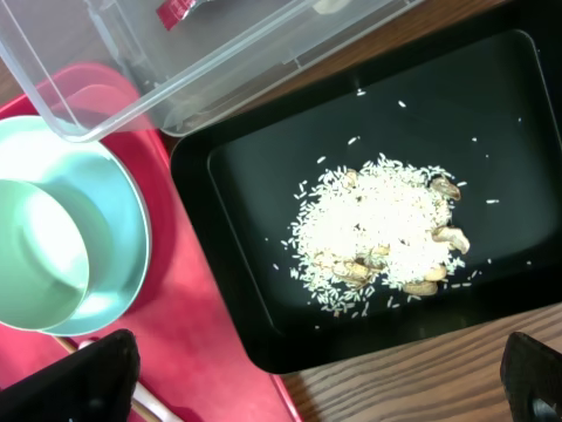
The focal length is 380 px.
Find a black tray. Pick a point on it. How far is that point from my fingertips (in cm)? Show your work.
Where the fingertips would meet: pixel (318, 349), depth: about 9.5 cm
Black tray: pixel (493, 80), depth: about 25.7 cm
Forward = object depth - fingertip depth = 25.7 - 9.5 = 16.2 cm
Right of the fingertips: about 11.9 cm
Down from the fingertips: about -12.3 cm
Distance = sqrt(forward^2 + right^2 + down^2) = sqrt(16.2^2 + 11.9^2 + (-12.3)^2) = 23.6 cm
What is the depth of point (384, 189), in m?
0.278
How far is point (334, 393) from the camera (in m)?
0.323
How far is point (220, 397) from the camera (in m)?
0.337
